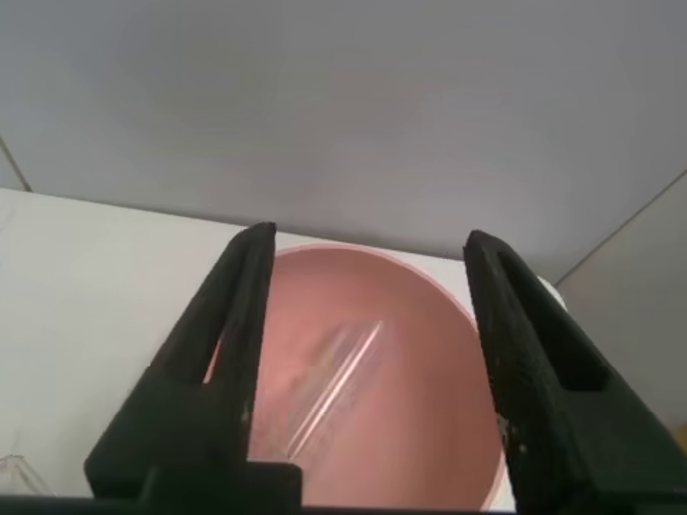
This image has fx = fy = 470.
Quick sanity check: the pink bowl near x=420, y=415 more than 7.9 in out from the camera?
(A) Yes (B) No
(A) Yes
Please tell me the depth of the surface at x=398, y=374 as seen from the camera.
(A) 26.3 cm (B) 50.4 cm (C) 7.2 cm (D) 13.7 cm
(A) 26.3 cm
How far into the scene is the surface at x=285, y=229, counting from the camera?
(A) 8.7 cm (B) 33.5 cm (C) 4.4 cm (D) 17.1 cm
(B) 33.5 cm
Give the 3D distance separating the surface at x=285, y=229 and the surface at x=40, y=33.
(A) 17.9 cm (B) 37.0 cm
(A) 17.9 cm
